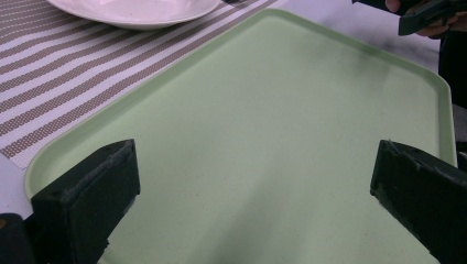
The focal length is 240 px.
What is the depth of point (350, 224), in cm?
17.0
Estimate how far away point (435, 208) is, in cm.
6.1
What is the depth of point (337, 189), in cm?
18.8
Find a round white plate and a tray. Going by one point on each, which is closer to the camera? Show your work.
Round white plate: pixel (143, 14), depth ≈ 30.8 cm
Tray: pixel (258, 123), depth ≈ 22.0 cm
Compare the depths: 22.0 < 30.8
Closer to the camera: tray
